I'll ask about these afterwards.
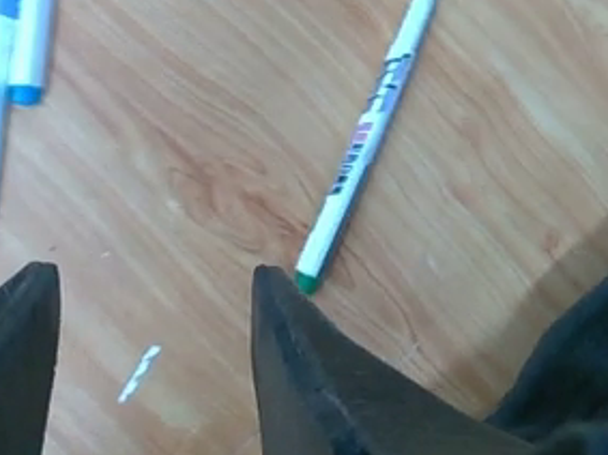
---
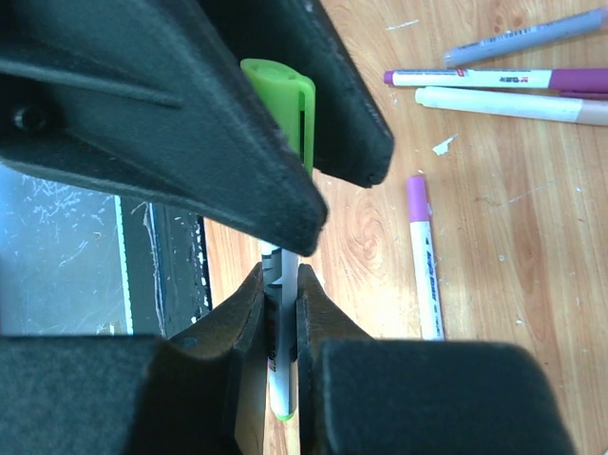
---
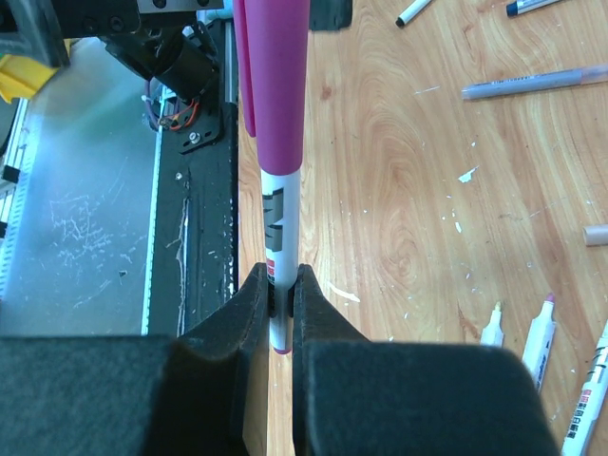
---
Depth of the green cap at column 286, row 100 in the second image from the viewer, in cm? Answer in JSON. {"answer_cm": 8.0}
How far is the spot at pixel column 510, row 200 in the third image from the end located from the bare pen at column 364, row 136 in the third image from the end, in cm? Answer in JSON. {"answer_cm": 6.2}
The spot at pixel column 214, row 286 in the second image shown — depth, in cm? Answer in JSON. {"answer_cm": 35.4}
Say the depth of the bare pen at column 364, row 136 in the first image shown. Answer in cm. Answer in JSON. {"answer_cm": 31.9}
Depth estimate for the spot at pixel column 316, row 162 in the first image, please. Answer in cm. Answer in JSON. {"answer_cm": 32.6}
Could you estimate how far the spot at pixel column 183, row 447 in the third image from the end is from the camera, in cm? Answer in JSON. {"answer_cm": 32.7}
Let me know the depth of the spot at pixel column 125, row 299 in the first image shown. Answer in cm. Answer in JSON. {"answer_cm": 32.3}
